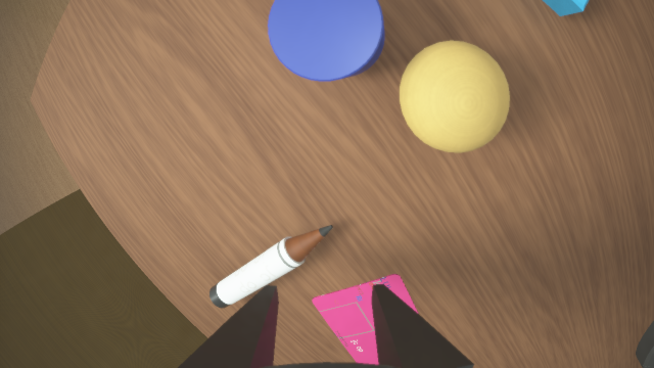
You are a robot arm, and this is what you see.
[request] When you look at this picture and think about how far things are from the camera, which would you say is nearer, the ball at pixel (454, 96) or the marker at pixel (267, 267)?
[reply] ball
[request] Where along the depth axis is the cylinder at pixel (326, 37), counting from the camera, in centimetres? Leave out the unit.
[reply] 8.5
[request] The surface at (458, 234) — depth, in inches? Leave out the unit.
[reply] 5.5
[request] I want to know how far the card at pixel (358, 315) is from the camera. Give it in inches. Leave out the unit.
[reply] 6.7
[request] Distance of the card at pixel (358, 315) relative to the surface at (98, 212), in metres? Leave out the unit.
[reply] 0.198
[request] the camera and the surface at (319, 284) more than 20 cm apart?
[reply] Nope
